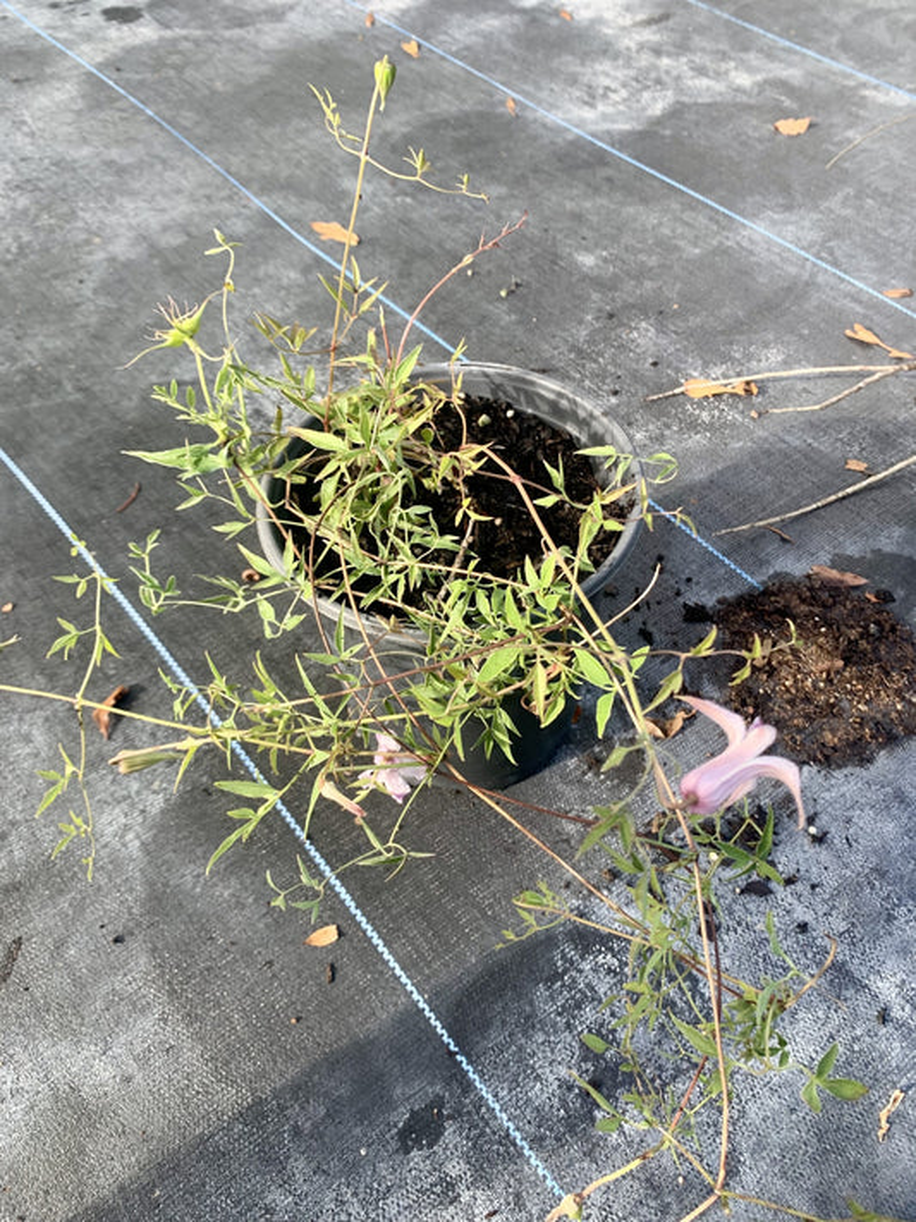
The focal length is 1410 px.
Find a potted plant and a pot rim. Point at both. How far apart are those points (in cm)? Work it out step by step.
Potted plant: pixel (409, 530), depth ≈ 62.0 cm
Pot rim: pixel (497, 378), depth ≈ 70.3 cm
Gap across the image ≈ 9.0 cm
Depth gap = 70.3 − 62.0 = 8.3 cm
Distance = √(gap across the image² + depth gap²) = √(9.0² + 8.3²) = 12.2 cm
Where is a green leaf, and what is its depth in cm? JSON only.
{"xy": [184, 459], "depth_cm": 55.7}
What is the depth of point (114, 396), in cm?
92.1
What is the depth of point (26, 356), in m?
0.951
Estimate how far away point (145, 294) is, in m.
1.000
